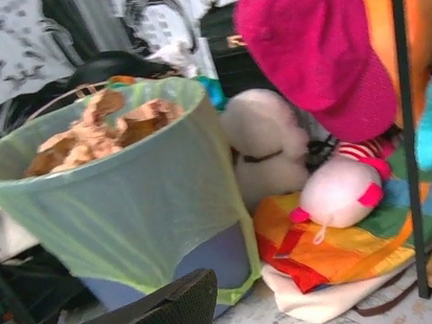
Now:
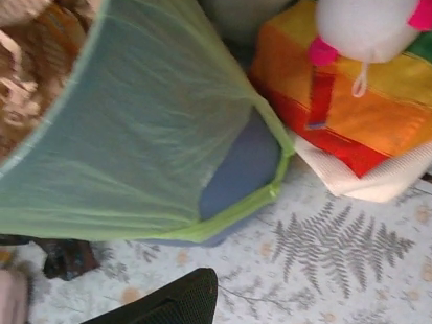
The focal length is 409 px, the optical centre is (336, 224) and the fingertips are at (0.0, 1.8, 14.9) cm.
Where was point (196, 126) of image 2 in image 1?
[200, 203]
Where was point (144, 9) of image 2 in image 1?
[202, 126]
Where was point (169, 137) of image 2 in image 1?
[181, 200]
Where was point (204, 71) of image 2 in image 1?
[219, 177]
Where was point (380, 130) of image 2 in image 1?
[326, 261]
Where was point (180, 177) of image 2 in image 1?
[174, 235]
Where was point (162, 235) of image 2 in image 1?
[137, 285]
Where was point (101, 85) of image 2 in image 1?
[160, 148]
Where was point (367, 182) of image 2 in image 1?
[309, 299]
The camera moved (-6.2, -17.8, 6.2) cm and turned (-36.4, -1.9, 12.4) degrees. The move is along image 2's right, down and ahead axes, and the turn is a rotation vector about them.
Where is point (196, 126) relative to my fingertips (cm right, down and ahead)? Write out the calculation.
Match in image 1: (200, 203)
Lens distortion: small
Without the rotation = (200, 203) rotated by (36.4, 1.9, -12.4) degrees = (148, -64)
Disparity in y = -64 - 126 = -190 px
Pixels from centre = -64 - 224 = -288 px
Depth = (focal length * move down - pixels from centre * move ahead) / disparity = (409 * (-17.8) - (-288) * 6.2) / (-190) = (-7280.2 - (-1785.6)) / (-190) = -5494.6 / (-190) = 28.9 cm
Right of the camera = (x - centre x) * depth / focal length = (196 - 336) * 28.9 / 409 = -9.9 cm
Down from the camera = (y - centre y) * depth / focal length = (126 - 224) * 28.9 / 409 = -6.9 cm
Offset = (right, down, depth) - fingertips = (-9.9, -6.9, 28.9) - (0.0, 1.8, 14.9) = (-9.9, -8.7, 14.0) cm
Between the fingers? no
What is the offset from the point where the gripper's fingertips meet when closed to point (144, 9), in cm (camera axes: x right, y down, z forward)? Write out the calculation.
Match in image 1: (202, 126)
Lens distortion: small
Without the rotation = (202, 126) rotated by (36.4, 1.9, -12.4) degrees = (98, -197)
Disparity in y = -197 - 9 = -206 px
Pixels from centre = -197 - 224 = -421 px
Depth = (focal length * move down - pixels from centre * move ahead) / disparity = (409 * (-17.8) - (-421) * 6.2) / (-206) = (-7280.2 - (-2610.2)) / (-206) = -4670 / (-206) = 22.7 cm
Right of the camera ≈ -10.8 cm
Down from the camera ≈ -12.1 cm
Offset = (right, down, depth) - fingertips = (-10.8, -12.1, 22.7) - (0.0, 1.8, 14.9) = (-10.8, -13.9, 7.8) cm
Between the fingers? no
